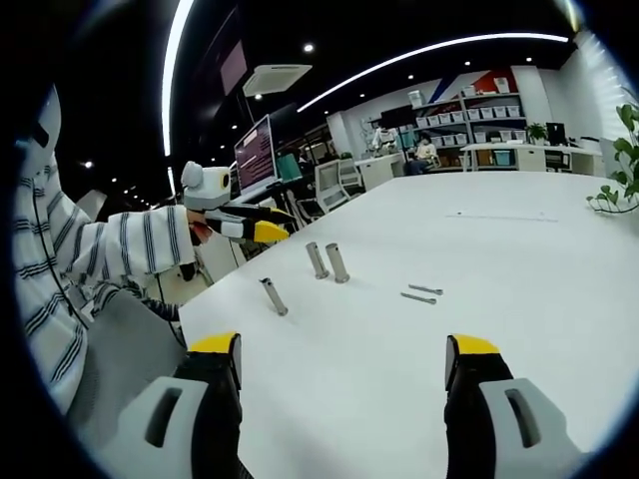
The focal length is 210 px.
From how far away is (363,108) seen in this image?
16.760 ft

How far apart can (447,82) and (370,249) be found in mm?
5828

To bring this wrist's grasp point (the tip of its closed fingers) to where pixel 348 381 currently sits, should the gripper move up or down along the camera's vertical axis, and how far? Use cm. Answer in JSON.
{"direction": "down", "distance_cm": 7.2}

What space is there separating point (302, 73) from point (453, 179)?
308.5 cm

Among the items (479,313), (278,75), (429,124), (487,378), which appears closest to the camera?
(487,378)

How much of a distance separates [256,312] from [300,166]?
1762mm

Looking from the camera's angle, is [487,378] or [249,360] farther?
[249,360]

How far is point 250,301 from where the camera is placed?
1.220 ft

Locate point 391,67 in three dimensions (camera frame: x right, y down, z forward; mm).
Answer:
(1393, -4188, 3554)

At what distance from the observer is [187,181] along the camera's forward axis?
0.245 m

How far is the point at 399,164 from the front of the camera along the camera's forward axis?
3602 millimetres

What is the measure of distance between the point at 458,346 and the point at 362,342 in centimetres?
12.5

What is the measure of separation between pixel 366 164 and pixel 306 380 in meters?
3.519

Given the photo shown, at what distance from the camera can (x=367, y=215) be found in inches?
24.97

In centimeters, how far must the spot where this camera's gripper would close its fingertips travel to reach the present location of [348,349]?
10.6

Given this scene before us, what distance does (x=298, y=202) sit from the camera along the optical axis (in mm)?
2310

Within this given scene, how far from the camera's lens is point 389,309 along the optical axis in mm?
253

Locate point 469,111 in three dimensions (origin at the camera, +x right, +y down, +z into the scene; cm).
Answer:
(304.5, -296.5, 327.7)

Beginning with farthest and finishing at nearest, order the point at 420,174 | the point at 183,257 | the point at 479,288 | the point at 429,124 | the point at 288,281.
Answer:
1. the point at 429,124
2. the point at 420,174
3. the point at 288,281
4. the point at 183,257
5. the point at 479,288

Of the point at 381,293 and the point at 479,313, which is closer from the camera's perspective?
the point at 479,313

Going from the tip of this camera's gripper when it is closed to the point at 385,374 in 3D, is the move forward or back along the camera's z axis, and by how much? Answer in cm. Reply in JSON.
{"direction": "forward", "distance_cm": 4.4}

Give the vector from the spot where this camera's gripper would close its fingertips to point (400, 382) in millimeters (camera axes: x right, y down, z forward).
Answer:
(58, 65, 31)

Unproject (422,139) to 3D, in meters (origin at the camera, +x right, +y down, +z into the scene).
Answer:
(1.885, -2.207, 3.770)

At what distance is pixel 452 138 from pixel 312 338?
5349 mm

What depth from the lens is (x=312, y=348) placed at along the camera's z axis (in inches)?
9.06

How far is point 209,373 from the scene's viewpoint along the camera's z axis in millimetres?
89

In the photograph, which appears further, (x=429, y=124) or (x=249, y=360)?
(x=429, y=124)
